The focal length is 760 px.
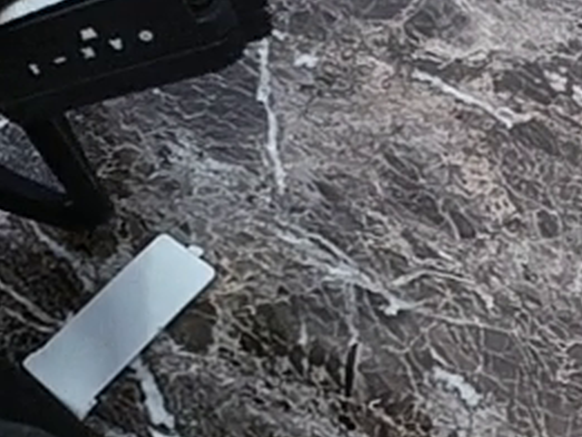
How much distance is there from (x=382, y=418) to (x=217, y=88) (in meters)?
0.137

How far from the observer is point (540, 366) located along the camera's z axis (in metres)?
0.218

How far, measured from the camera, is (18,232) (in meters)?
0.248

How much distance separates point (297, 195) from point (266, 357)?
5.9 centimetres

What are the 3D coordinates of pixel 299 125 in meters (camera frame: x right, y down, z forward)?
(0.003, -0.033, 0.270)

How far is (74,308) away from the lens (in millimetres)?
231

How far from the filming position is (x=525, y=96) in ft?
0.912

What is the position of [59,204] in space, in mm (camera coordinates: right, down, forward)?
(-73, -5, 236)

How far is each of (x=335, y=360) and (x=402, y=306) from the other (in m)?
0.027

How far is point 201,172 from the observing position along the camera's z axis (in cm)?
26.0

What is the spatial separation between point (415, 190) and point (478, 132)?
3.6cm

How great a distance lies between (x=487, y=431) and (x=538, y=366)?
0.027 m

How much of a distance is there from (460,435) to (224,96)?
0.146 m

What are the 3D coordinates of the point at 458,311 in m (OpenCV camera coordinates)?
(0.051, 0.027, 0.229)

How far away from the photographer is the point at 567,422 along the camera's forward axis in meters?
0.208

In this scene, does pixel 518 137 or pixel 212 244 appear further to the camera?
pixel 518 137

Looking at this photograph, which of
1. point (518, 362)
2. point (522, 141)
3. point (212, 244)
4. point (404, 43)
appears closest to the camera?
point (518, 362)

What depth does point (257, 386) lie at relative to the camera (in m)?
0.216

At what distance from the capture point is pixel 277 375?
0.218 meters

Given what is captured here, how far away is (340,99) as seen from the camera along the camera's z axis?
27.8cm

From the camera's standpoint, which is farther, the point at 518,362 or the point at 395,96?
the point at 395,96

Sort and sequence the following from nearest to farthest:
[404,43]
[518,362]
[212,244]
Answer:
[518,362], [212,244], [404,43]

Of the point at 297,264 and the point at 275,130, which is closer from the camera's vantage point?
the point at 297,264
